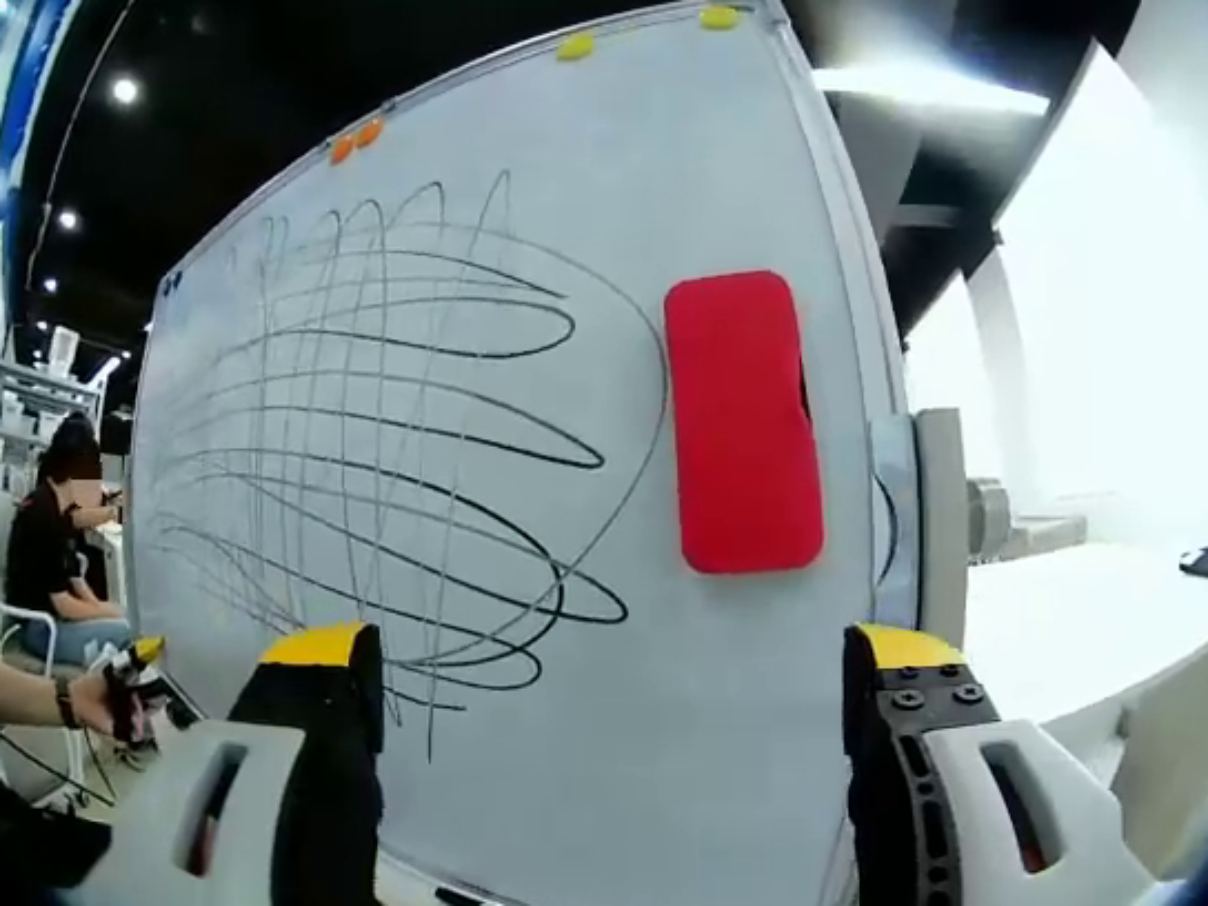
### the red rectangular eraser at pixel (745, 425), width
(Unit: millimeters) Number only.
50

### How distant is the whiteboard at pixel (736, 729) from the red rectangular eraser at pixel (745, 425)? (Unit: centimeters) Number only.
12.8

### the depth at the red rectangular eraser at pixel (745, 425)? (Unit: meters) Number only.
0.165

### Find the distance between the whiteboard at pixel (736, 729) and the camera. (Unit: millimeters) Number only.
160

